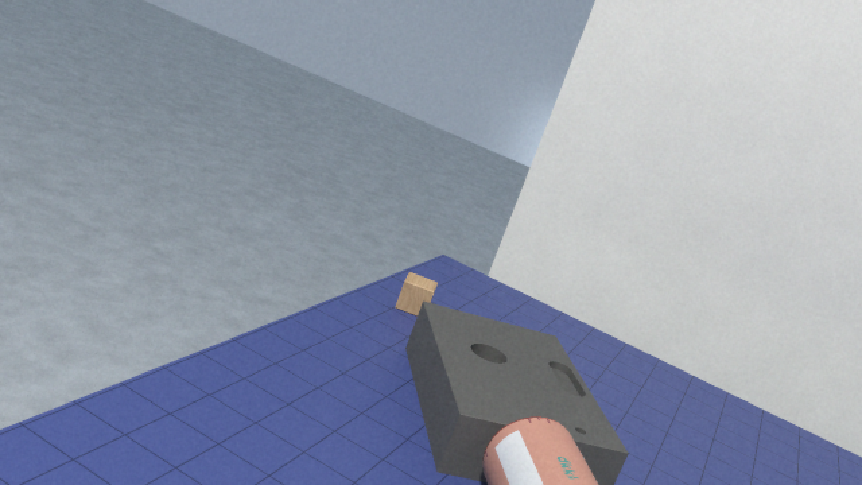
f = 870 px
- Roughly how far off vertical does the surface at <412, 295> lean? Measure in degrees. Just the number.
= 0
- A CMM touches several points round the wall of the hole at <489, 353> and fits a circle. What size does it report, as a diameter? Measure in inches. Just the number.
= 1
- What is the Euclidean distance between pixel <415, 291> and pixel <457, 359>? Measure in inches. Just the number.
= 6
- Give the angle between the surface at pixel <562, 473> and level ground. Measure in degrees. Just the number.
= 16
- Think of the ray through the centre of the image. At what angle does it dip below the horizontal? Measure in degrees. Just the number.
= 17
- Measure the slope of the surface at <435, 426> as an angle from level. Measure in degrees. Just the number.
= 90
